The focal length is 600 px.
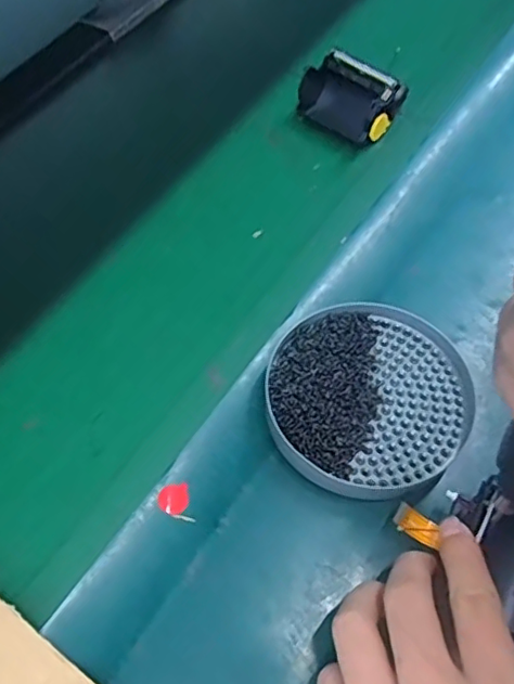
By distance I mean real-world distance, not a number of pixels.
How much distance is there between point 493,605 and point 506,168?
0.331 metres

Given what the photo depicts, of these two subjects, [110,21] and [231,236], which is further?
[110,21]

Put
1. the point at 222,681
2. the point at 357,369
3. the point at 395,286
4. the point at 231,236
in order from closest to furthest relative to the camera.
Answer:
the point at 222,681 < the point at 357,369 < the point at 395,286 < the point at 231,236

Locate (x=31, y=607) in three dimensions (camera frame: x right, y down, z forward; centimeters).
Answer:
(-11.4, 13.4, 29.1)

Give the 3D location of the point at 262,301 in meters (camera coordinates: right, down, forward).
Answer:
(0.003, -0.026, 0.404)

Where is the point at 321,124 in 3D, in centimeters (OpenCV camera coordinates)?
(5.0, -16.9, 49.1)

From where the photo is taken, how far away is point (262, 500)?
1.064 feet

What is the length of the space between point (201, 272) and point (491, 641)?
0.287 metres

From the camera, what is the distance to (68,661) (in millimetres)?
274

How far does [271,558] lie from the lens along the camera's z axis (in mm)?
308

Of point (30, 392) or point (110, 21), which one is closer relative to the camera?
point (30, 392)

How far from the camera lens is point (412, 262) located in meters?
0.413

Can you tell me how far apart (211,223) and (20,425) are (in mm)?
201

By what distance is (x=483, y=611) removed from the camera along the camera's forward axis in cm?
23.9

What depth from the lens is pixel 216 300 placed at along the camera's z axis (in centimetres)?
40.9

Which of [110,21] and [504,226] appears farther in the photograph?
[110,21]

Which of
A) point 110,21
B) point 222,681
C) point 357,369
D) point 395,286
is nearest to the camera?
point 222,681

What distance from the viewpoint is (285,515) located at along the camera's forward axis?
0.320 m

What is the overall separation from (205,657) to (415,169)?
35.5 cm

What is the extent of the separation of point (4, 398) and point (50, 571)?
0.382 ft

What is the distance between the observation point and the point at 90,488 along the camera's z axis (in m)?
0.335

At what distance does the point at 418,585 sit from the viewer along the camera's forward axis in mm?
255

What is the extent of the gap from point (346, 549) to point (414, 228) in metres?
0.228
